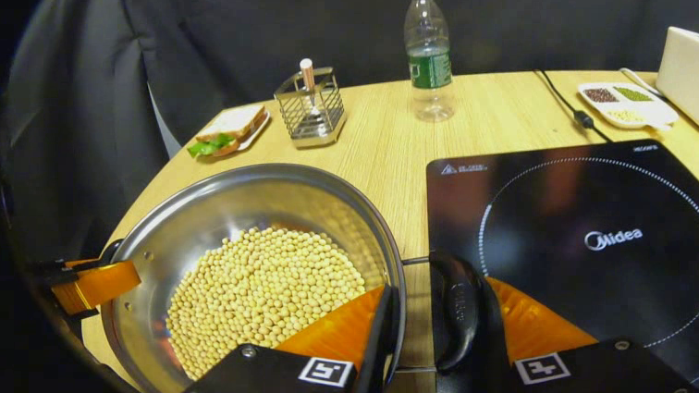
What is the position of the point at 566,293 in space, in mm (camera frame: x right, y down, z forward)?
(129, 77, 142)

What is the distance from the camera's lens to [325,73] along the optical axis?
421 mm

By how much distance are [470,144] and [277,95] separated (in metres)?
0.278

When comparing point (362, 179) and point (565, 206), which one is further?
point (362, 179)

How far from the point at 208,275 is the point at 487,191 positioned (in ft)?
0.949

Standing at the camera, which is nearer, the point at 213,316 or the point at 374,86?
the point at 213,316

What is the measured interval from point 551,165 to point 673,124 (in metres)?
0.314

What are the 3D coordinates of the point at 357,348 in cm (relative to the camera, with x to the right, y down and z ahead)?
(-0.1, 6.0, 9.2)

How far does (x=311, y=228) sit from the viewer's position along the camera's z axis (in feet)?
0.874

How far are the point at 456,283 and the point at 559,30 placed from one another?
67.9 cm

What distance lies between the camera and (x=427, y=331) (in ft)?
0.612

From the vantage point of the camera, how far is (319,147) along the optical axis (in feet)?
1.470

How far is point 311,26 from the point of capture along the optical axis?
0.568 metres

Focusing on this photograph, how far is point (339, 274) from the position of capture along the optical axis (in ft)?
0.754

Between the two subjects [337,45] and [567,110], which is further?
[337,45]

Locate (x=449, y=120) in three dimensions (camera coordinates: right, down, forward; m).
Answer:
(0.149, -0.130, 0.413)

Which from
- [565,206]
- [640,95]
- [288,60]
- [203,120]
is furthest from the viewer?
[203,120]

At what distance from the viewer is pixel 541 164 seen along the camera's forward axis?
0.758 feet

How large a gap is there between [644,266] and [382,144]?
35.7cm

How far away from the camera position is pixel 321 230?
0.259 metres

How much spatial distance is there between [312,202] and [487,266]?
0.150 m

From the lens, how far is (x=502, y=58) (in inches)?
20.63

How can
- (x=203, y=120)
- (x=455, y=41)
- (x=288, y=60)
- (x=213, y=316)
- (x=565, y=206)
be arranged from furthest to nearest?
1. (x=203, y=120)
2. (x=288, y=60)
3. (x=455, y=41)
4. (x=213, y=316)
5. (x=565, y=206)
